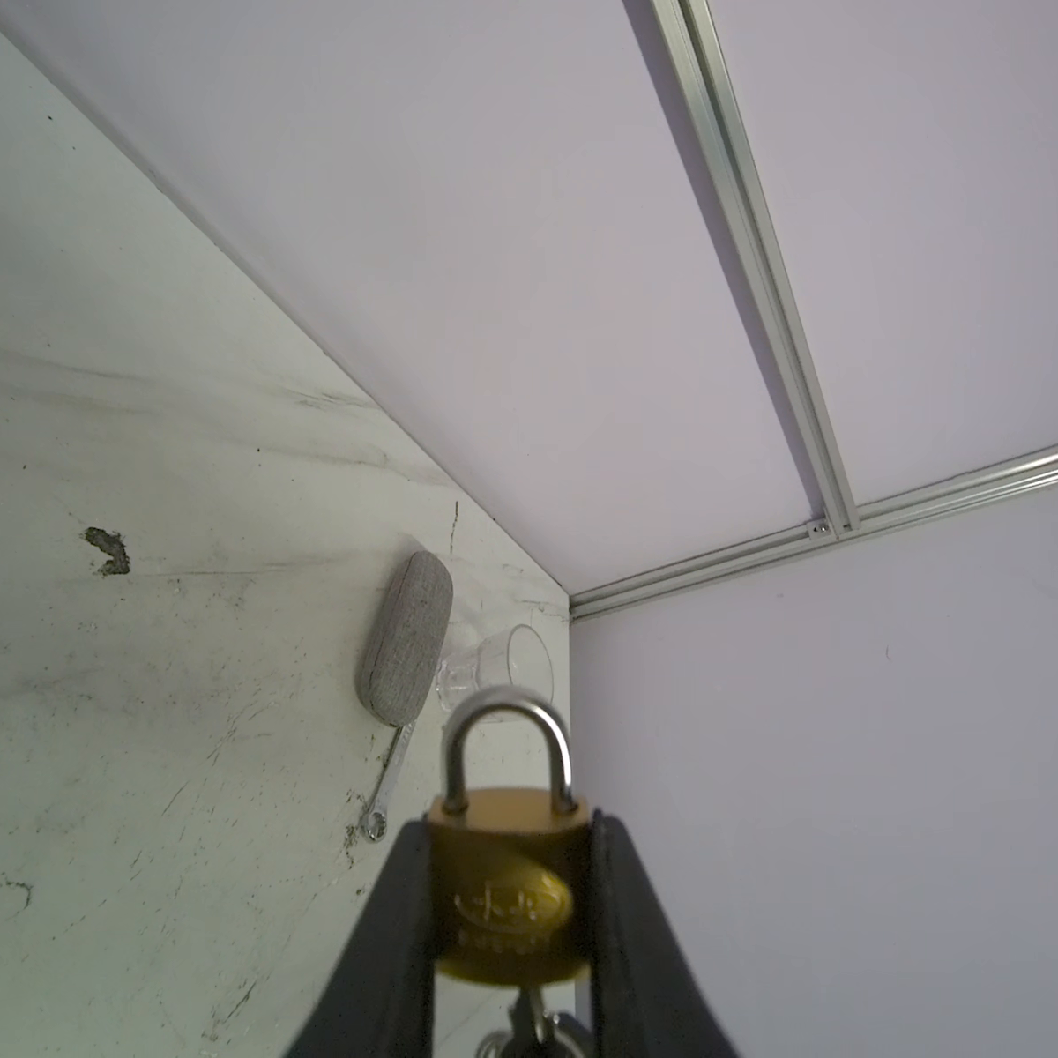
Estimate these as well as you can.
How big is the brass padlock along its longest side (millimetres)? Roughly is fine. Number only.
Answer: 40
Measure the width of the brass padlock from the image. [millimetres] Roughly is fine. Number only.
Answer: 23
depth from camera for the brass padlock
[millimetres] Roughly is fine. Number only.
Answer: 84
